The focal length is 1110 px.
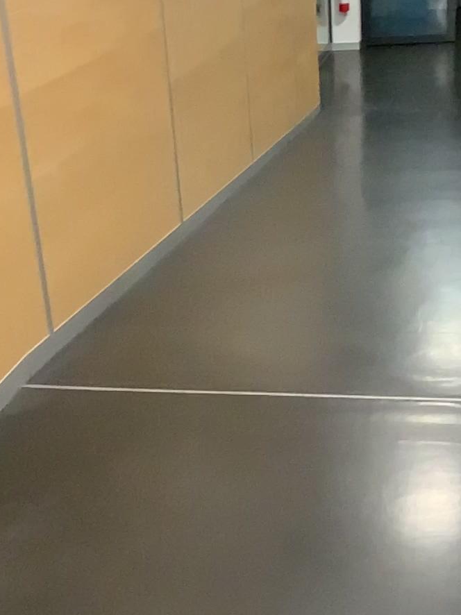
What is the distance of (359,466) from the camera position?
2766 millimetres

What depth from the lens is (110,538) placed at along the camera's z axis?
2.54 m

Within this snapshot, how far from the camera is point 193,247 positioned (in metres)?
4.77

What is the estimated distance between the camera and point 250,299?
402 cm

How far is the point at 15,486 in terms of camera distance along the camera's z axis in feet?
9.16

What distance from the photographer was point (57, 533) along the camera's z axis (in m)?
2.58

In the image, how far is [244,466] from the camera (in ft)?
9.24

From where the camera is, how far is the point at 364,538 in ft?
8.09

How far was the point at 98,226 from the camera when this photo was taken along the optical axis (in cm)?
414
